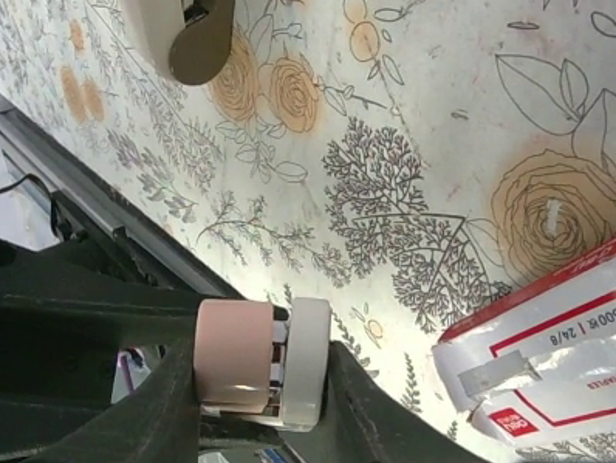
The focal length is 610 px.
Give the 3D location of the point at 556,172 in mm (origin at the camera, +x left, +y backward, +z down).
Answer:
(-59, -149, -14)

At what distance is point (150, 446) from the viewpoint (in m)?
0.08

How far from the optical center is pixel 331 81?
202 millimetres

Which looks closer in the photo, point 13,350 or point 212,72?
point 13,350

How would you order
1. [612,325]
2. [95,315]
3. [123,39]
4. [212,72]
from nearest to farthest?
[612,325], [95,315], [212,72], [123,39]

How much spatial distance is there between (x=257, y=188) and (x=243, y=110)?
33mm

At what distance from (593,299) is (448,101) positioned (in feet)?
0.21

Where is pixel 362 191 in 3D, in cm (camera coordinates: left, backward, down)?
(-1.8, -20.7, -1.3)

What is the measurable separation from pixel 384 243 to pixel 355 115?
0.143ft

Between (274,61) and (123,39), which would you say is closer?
(274,61)

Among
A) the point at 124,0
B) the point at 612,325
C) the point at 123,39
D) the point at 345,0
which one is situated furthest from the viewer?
the point at 123,39

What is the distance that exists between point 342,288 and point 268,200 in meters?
0.05

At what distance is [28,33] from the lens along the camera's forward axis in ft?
1.47

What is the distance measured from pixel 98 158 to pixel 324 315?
0.33 metres

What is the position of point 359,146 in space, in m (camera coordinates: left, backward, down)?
(-0.016, -0.201, -0.027)

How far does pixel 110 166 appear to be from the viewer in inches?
15.91

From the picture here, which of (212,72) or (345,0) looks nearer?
(345,0)

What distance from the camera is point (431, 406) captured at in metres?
0.22

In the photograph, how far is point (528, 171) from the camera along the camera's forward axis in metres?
0.15

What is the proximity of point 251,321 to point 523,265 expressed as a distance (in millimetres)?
80

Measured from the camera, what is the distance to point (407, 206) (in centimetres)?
19.3

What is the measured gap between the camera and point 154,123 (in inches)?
12.74

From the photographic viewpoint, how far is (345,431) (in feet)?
0.35
